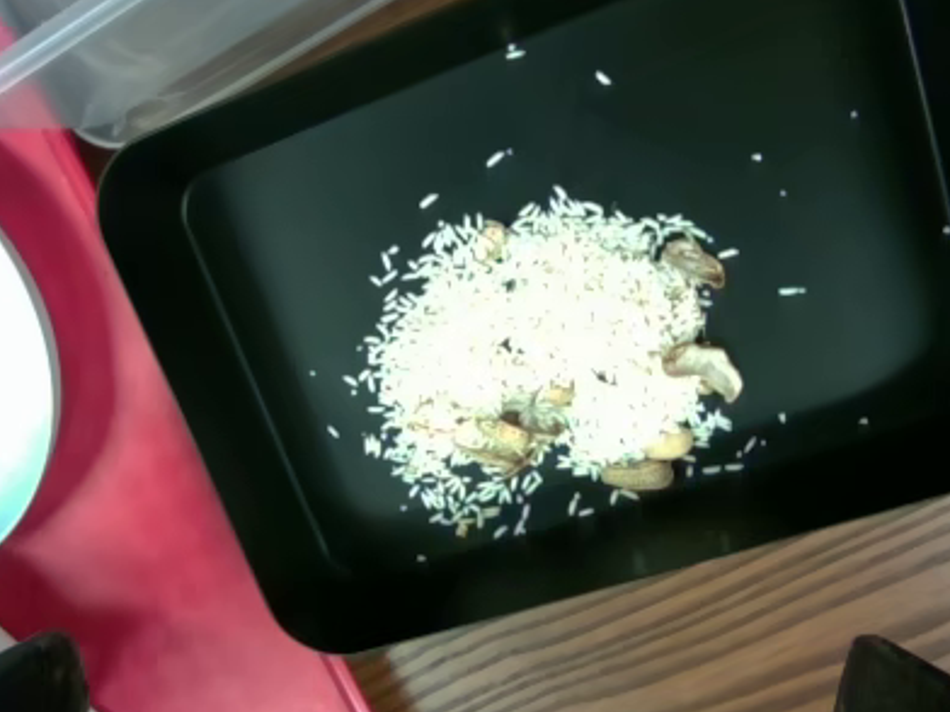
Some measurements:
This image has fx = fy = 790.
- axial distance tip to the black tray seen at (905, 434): 17 cm
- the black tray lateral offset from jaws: 15 cm right
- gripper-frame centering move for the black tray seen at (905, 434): 15 cm right, 6 cm down
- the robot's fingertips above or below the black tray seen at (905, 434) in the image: below
